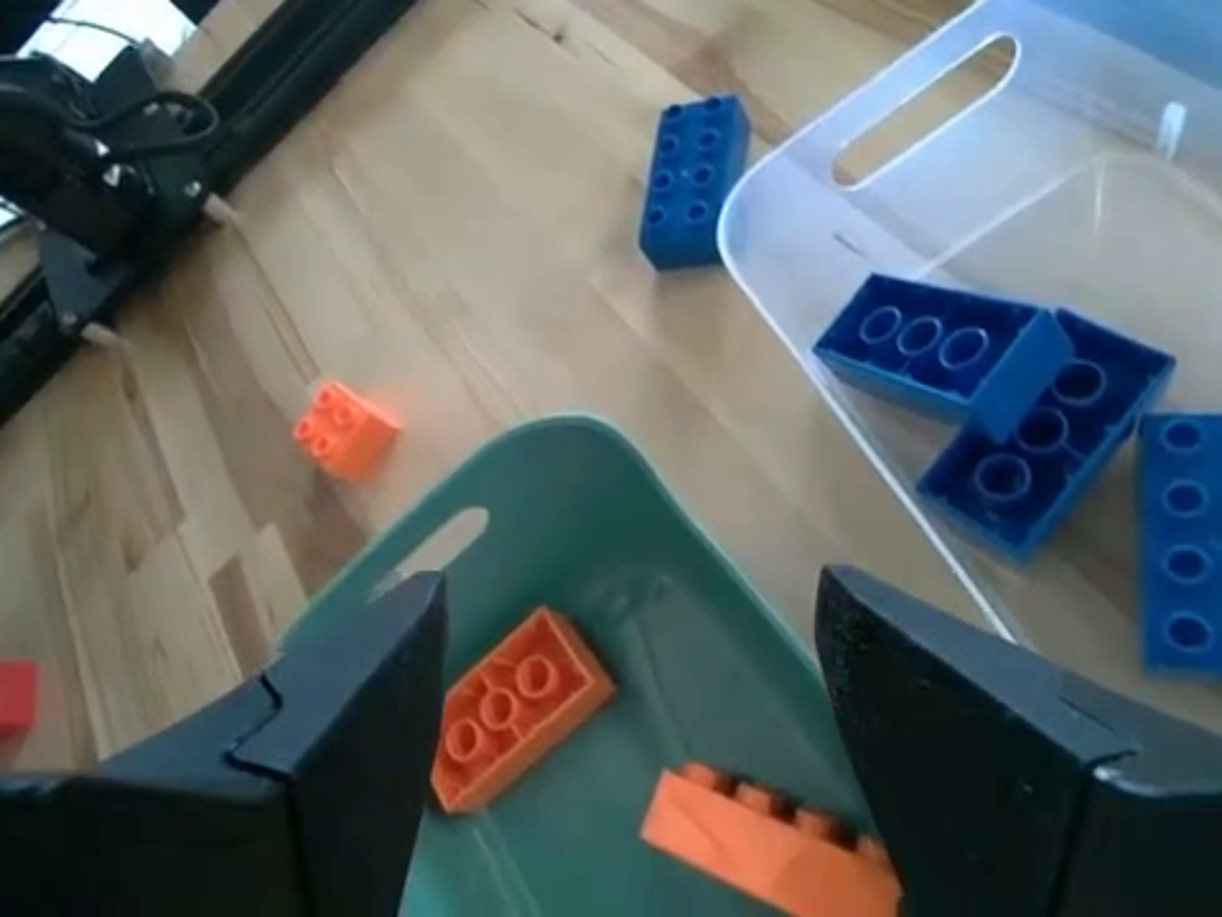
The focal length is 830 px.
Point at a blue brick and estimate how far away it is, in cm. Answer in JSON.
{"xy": [1009, 485], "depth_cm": 22.4}
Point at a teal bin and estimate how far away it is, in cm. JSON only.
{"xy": [589, 546], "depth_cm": 27.5}
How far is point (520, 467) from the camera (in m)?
0.239
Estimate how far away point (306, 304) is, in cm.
42.2
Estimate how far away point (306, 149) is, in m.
0.472
